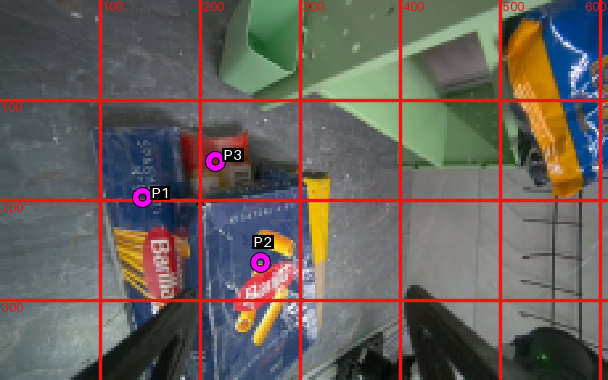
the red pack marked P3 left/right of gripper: left
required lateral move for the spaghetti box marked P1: left
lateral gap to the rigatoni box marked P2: left: 4.6 centimeters
